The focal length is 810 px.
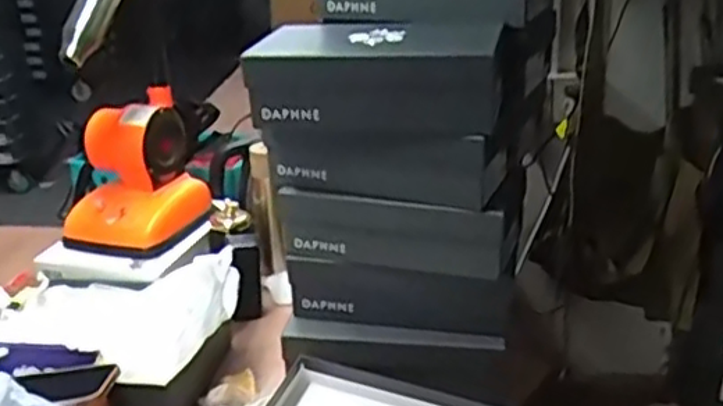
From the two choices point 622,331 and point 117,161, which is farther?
point 622,331

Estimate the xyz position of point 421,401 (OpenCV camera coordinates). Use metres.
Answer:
(0.074, 0.241, 0.993)

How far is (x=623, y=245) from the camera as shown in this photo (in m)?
1.392

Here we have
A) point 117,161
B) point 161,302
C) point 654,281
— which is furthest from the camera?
point 654,281

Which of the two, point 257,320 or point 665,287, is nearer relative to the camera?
point 257,320

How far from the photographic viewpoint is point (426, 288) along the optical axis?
1.045 meters

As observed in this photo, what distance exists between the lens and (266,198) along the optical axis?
1301 mm

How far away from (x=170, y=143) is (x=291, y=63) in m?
0.455

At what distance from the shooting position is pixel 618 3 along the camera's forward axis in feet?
3.755

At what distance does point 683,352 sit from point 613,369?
9.43 inches

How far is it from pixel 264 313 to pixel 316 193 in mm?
330

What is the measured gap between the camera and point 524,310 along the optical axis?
1449 mm

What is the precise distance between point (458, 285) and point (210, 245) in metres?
0.437

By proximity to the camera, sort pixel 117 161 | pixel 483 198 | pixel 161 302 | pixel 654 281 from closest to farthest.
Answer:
1. pixel 483 198
2. pixel 161 302
3. pixel 117 161
4. pixel 654 281

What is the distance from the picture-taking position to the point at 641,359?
1.563 m

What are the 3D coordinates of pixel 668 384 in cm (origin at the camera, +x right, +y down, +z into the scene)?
(52.7, 31.2, 140.7)

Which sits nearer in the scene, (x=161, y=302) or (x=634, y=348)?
(x=161, y=302)

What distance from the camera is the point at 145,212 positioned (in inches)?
50.23

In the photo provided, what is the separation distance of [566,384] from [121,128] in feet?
2.950

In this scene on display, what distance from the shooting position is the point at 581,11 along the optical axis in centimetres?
112.0

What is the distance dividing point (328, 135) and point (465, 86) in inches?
6.94

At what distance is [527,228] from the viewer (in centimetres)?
144.5

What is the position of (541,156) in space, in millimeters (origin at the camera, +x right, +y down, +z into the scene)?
(296, -77, 1343)
